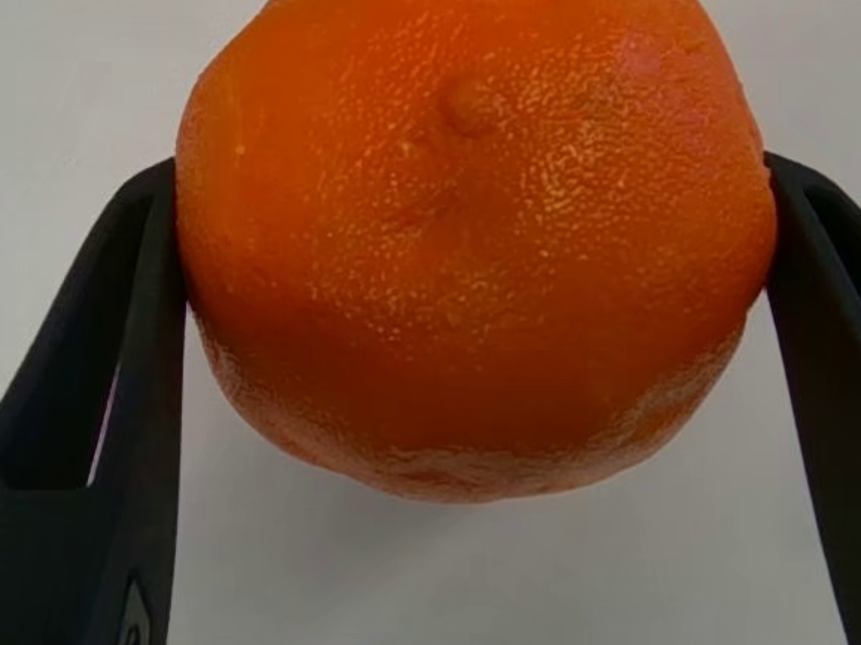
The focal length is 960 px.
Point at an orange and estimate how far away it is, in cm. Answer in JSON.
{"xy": [480, 206], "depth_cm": 8.8}
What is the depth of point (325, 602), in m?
0.191
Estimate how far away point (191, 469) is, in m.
0.190
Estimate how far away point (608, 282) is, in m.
0.090
